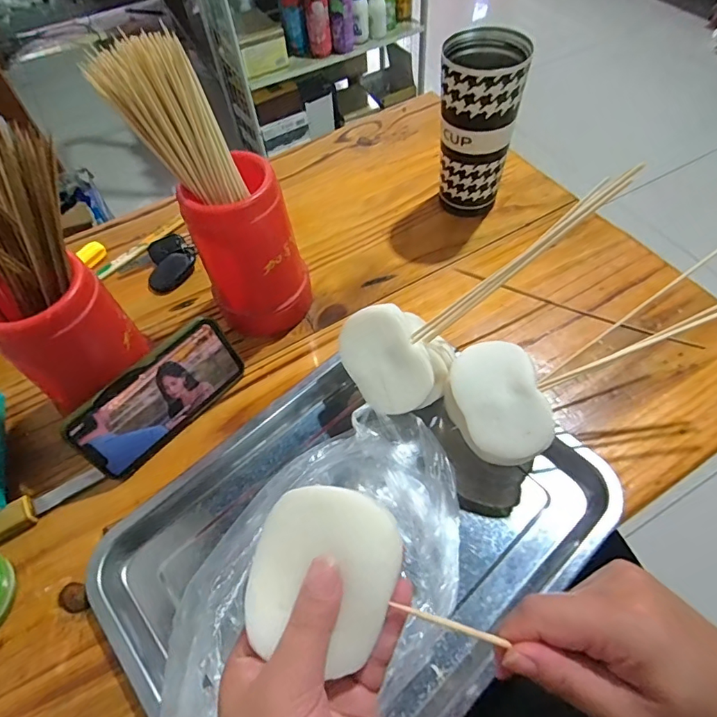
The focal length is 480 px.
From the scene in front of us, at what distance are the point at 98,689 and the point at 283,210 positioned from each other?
0.381 metres

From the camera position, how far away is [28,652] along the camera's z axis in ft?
1.137

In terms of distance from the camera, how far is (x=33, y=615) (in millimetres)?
360

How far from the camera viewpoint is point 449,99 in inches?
18.22

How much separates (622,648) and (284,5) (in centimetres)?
162.1

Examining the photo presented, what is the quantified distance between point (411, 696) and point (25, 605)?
0.959 feet

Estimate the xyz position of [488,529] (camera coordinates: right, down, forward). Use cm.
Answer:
(10.0, 13.1, 37.1)

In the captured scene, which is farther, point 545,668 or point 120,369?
point 120,369

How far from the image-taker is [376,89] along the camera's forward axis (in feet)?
5.863

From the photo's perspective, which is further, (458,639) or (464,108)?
(464,108)

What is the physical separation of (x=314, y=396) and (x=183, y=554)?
0.545ft

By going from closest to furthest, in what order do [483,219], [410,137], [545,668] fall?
1. [545,668]
2. [483,219]
3. [410,137]

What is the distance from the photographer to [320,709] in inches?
7.51

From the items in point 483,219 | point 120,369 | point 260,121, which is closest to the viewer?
point 120,369

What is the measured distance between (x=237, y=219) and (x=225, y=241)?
24 mm

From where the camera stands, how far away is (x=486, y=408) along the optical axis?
349 mm

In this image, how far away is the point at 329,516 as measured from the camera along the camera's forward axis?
0.712 ft

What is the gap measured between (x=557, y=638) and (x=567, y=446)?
197mm

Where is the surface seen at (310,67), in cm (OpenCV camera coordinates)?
(-14.3, -86.4, 143.2)

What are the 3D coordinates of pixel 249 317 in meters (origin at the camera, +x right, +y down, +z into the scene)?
(-0.104, -0.039, 0.458)

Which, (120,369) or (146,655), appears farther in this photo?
(120,369)

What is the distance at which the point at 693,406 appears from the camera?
0.419m

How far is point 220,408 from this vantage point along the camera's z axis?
1.463 ft
